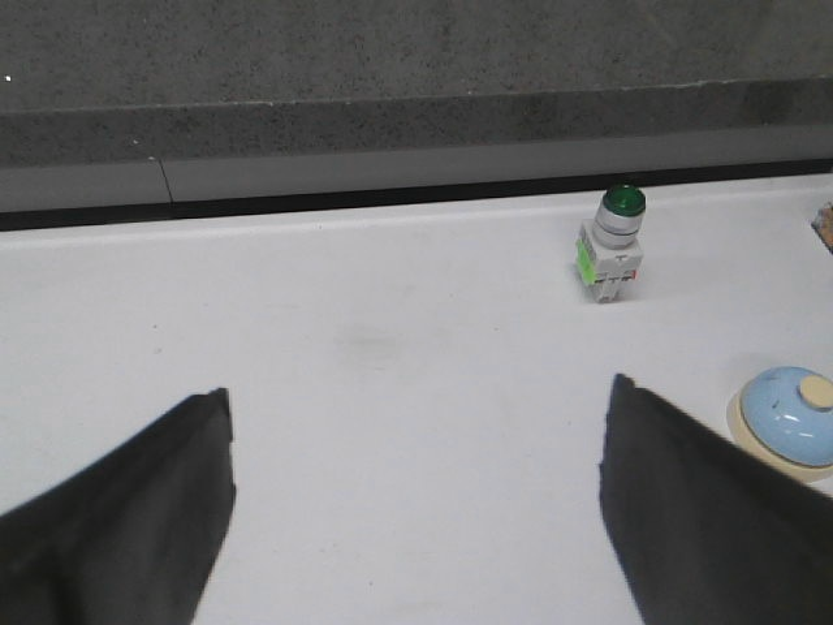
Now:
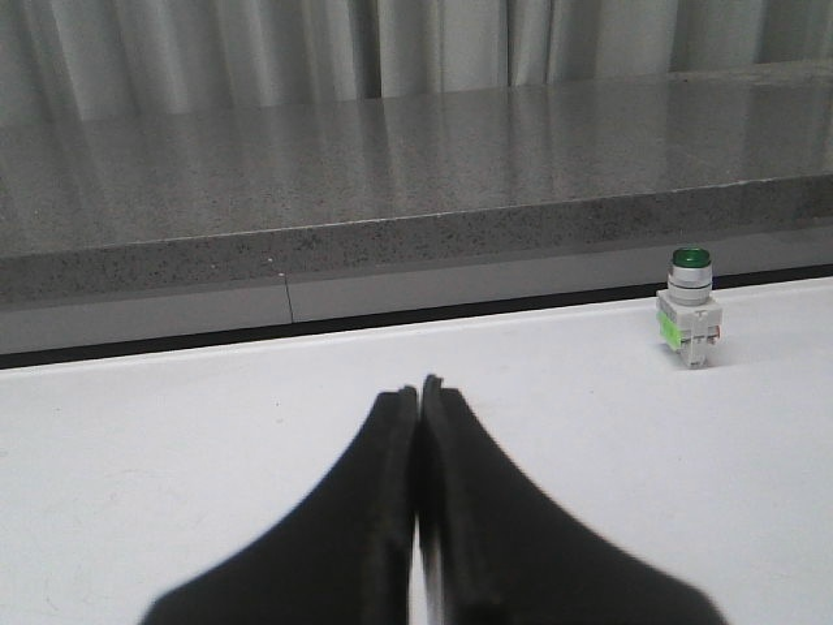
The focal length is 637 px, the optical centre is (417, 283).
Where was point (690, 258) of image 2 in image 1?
[622, 204]
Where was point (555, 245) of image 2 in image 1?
[481, 139]
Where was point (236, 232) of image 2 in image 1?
[85, 107]
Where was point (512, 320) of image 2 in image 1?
[425, 217]
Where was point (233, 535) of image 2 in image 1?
hidden
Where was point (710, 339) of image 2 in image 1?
[624, 279]
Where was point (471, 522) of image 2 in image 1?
on the gripper
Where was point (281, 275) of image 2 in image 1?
[152, 158]
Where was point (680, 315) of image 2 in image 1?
[599, 259]
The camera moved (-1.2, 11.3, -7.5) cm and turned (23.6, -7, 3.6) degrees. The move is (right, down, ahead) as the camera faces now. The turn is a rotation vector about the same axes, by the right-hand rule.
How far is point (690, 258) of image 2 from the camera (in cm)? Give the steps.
Same point in image 1: (622, 204)
Lens distortion: small
Without the rotation = (622, 204) rotated by (-23.6, 7, -3.6) degrees = (724, 458)
Disparity in y = 458 − 258 = 200 px
Pixels from centre = 458 − 283 = 175 px
Depth = (focal length × move down − pixels from centre × move ahead) / disparity = (637 × 11.3 − 175 × (-7.5)) / 200 = (7198.1 − (-1312.5)) / 200 = 8510.6 / 200 = 42.6 cm
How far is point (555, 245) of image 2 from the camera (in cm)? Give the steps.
Same point in image 1: (481, 139)
Lens distortion: small
Without the rotation = (481, 139) rotated by (-23.6, 7, -3.6) degrees = (560, 399)
Disparity in y = 399 − 245 = 154 px
Pixels from centre = 399 − 283 = 116 px
Depth = (focal length × move down − pixels from centre × move ahead) / disparity = (637 × 11.3 − 116 × (-7.5)) / 154 = (7198.1 − (-870)) / 154 = 8068.1 / 154 = 52.4 cm
